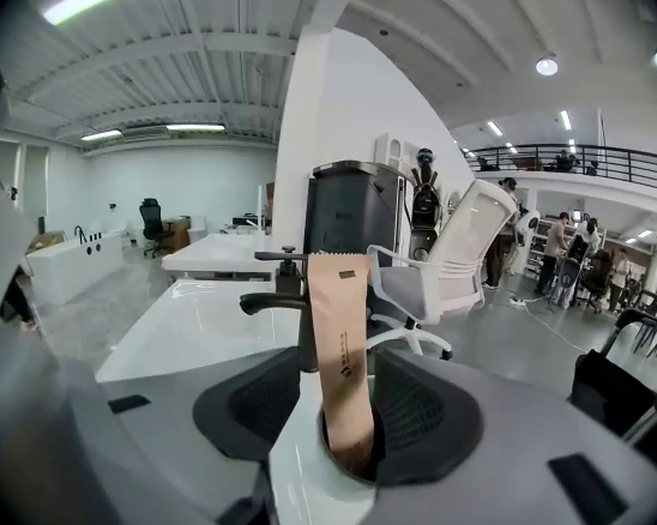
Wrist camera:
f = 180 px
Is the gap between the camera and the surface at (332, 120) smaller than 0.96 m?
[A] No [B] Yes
A
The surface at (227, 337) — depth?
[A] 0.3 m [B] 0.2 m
A
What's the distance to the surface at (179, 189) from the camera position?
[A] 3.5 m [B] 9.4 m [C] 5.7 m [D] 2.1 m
A
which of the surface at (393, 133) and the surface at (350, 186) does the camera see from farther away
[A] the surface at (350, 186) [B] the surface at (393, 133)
B
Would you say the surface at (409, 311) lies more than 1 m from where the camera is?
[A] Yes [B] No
B
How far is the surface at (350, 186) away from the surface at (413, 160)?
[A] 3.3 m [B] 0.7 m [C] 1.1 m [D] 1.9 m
D
